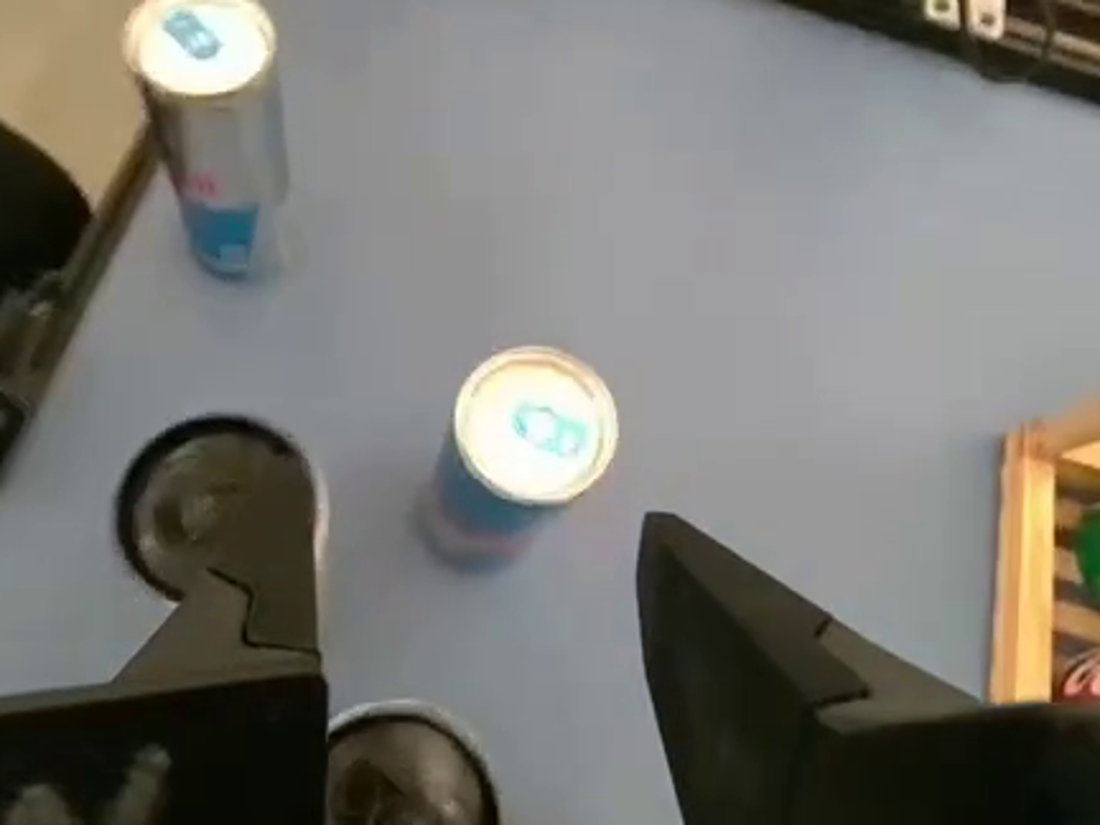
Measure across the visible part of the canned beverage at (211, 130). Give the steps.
Physical size ≈ 5.1 cm
Opposite edges: (161, 148), (279, 108)
Apparent size = √((279 − 161)² + (148 − 108)²) = 125 px
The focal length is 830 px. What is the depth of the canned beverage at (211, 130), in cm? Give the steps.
Distance from the camera = focal length × physical size / apparent size = 830 × 5.1 / 125 = 33.9 cm
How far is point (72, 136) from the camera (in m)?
1.158
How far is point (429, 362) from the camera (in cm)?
41.3
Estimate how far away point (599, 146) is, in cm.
47.7
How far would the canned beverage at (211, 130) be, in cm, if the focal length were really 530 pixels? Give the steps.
Distance from the camera = focal length × physical size / apparent size = 530 × 5.1 / 125 = 21.6 cm
